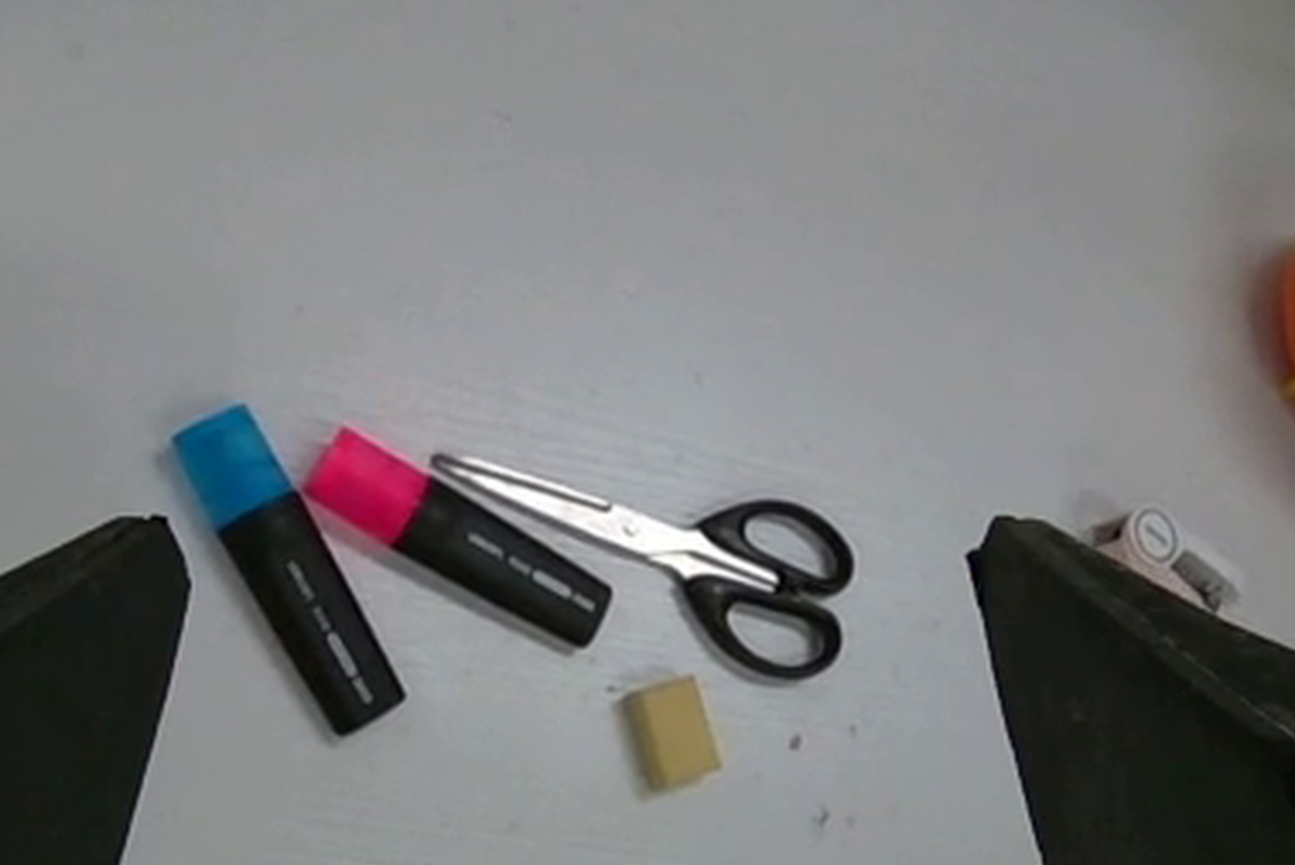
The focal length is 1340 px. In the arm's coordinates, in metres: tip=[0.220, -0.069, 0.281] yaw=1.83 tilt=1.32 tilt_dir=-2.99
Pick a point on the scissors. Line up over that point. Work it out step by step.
Scissors: pixel (726, 576)
Going straight down, the gripper lands at: (240, 813)
Offset right in the image: about 0.156 m
Offset up in the image: about 0.086 m
Image right, in the arm's axes = (cos(yaw), sin(yaw)) = (cos(1.83), sin(1.83)) = (-0.256, 0.967)
Image up, in the arm's axes = (-sin(yaw), cos(yaw)) = (-0.967, -0.256)
Move = offset right * image right + offset up * image up = 0.156 * (-0.256, 0.967) + 0.086 * (-0.967, -0.256) = (-0.123, 0.129) m
Goal = tip + move = (0.220, -0.069) + (-0.123, 0.129) = (0.097, 0.060) m
Distance to move = sqrt((-0.123)^2 + 0.129^2) = 0.178 m
Already lined up (within 0.02 m)? 0.178 >= 0.02, so no
